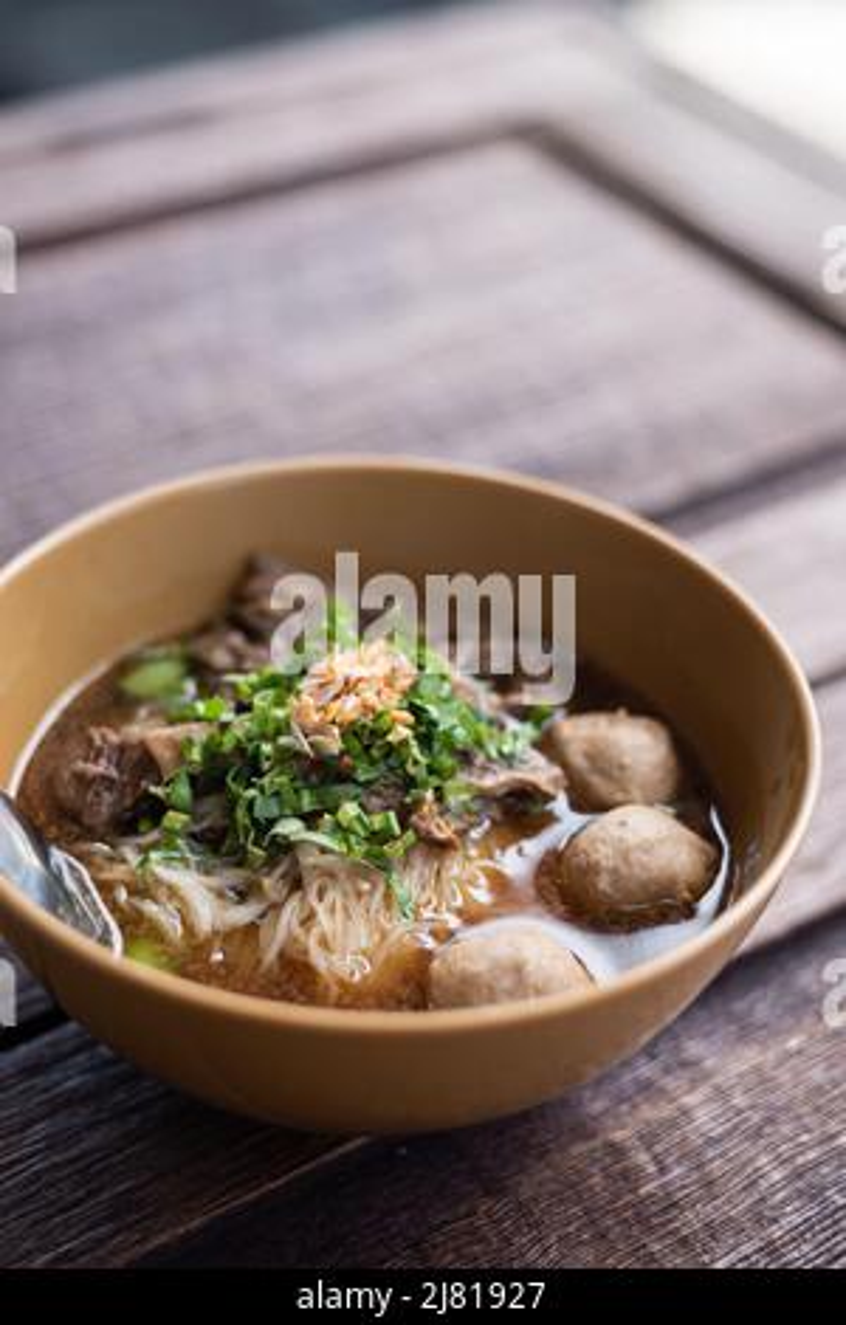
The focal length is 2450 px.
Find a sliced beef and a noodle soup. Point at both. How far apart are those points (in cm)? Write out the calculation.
Sliced beef: at (105, 779), depth ≈ 46.4 cm
Noodle soup: at (376, 818), depth ≈ 45.0 cm
Gap in the image plane ≈ 5.2 cm
Depth gap = 46.4 - 45.0 = 1.4 cm
Distance = √(gap in the image plane² + depth gap²) = √(5.2² + 1.4²) = 5.4 cm
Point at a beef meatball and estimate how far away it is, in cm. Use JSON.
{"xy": [630, 869], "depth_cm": 45.1}
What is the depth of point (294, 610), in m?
0.51
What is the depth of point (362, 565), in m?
0.52
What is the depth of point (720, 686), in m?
0.48
